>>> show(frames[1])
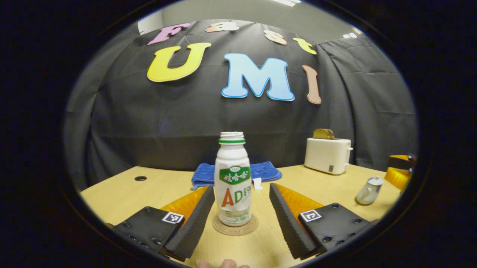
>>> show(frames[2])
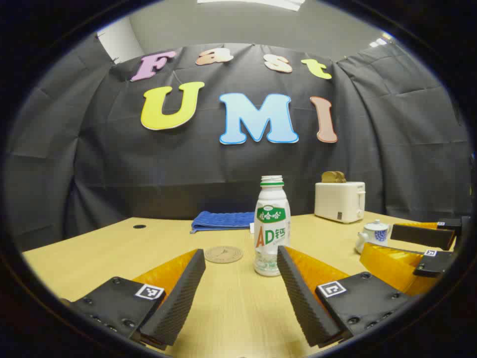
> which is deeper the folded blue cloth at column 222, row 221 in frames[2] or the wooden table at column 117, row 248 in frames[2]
The folded blue cloth.
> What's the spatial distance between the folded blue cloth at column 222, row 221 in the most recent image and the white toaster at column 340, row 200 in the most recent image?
0.467 m.
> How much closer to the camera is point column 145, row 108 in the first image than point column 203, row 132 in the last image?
0.253 m.
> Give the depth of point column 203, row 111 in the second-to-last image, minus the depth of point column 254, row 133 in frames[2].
-0.210 m.
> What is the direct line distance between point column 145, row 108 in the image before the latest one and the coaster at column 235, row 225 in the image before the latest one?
0.586 m.
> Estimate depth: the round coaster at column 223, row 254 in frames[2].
0.366 m.
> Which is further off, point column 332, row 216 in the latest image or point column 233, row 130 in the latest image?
Point column 233, row 130 in the latest image.
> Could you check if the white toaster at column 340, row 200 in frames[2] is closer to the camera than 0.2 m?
No.
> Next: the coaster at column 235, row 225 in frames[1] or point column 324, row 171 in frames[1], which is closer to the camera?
The coaster at column 235, row 225 in frames[1].
